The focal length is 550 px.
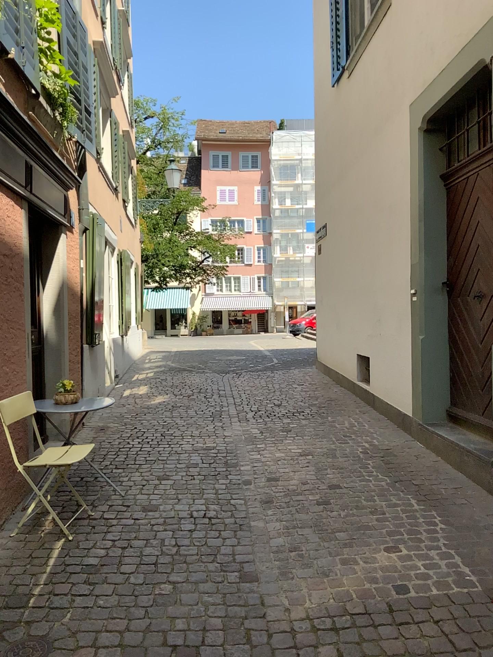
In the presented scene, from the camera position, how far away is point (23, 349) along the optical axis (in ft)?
12.5

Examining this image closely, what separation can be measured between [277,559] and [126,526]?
985mm

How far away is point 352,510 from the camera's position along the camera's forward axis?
140 inches

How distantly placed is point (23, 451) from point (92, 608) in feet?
4.38

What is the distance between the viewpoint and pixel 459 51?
4109 mm

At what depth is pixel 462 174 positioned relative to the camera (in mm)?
4715

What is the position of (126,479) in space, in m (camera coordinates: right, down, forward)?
(-0.92, 1.16, 4.13)

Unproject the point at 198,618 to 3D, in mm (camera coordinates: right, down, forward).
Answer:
(-222, 1301, 2441)

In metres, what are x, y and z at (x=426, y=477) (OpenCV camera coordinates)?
(1.34, 1.13, 4.09)

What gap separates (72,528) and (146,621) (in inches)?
41.6

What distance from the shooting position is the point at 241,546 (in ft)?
10.2

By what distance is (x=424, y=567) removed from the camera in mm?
2811

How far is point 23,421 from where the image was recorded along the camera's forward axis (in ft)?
11.5

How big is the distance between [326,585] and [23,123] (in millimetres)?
3443

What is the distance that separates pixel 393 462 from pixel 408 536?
1.33 meters

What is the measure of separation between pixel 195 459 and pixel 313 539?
1.73 m

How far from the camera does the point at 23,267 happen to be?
12.6 feet

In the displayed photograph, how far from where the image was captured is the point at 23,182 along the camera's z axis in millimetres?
3809
